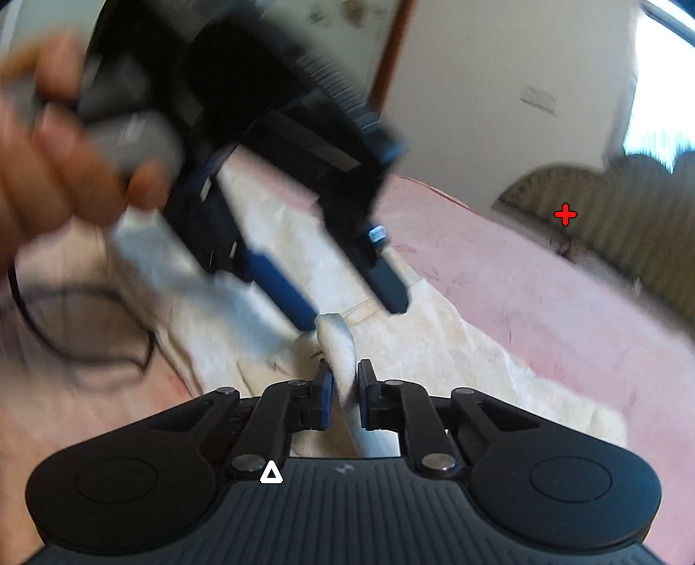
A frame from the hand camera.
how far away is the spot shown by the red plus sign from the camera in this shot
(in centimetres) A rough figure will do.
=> 115 centimeters
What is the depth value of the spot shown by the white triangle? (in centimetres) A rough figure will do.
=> 5 centimeters
